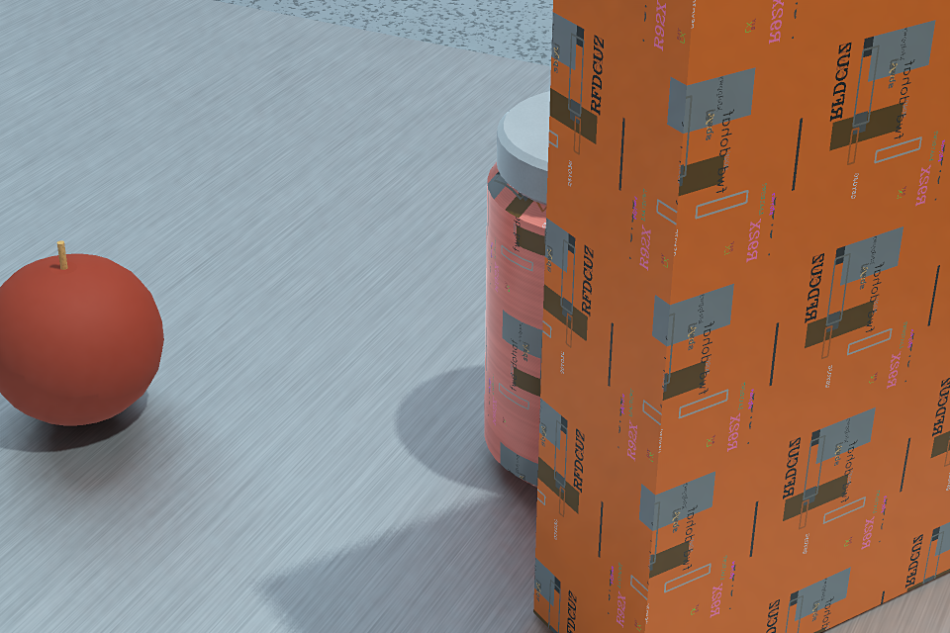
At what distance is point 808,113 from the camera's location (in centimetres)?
41.5

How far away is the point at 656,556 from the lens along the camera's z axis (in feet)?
1.511

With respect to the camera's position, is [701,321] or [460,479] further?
[460,479]

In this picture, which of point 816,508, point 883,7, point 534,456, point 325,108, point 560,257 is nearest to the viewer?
point 883,7

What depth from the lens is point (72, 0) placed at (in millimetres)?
980

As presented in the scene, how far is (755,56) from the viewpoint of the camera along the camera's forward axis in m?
0.396

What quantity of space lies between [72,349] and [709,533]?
235mm

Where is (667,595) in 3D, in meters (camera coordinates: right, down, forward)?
(0.053, 0.077, 0.471)

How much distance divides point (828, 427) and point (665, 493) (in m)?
0.057

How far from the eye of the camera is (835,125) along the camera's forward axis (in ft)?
1.384

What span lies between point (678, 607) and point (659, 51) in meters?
0.165

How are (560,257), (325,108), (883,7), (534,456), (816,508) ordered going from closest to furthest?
(883,7)
(560,257)
(816,508)
(534,456)
(325,108)

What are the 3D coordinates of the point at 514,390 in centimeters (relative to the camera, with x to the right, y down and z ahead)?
(1.3, 2.4, 56.4)

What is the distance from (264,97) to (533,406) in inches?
14.10

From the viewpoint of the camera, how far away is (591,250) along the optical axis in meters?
0.443

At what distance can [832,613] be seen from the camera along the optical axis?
20.50 inches

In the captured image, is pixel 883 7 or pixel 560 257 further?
pixel 560 257

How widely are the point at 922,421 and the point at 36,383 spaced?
294 mm

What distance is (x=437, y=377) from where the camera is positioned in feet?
2.113

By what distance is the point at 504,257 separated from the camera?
0.544 metres

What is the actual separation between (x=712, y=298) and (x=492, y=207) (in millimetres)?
134

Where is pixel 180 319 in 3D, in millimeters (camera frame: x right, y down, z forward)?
(-117, 1, 678)

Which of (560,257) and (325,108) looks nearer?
(560,257)
